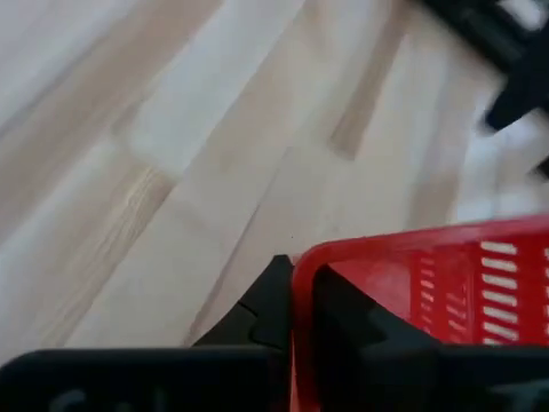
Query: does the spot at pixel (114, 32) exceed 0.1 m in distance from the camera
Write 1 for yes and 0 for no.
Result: 1
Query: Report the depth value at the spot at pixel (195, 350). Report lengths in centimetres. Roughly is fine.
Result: In camera coordinates, the spot at pixel (195, 350) has a depth of 4 cm.
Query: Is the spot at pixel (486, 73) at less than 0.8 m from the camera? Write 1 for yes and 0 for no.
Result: 1
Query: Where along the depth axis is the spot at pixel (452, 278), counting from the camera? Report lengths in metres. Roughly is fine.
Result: The depth of the spot at pixel (452, 278) is 0.16 m.
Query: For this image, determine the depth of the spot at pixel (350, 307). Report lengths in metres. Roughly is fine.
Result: The estimated depth of the spot at pixel (350, 307) from the camera is 0.07 m.
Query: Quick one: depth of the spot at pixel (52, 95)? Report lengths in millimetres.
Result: The distance from the camera to the spot at pixel (52, 95) is 180 mm.
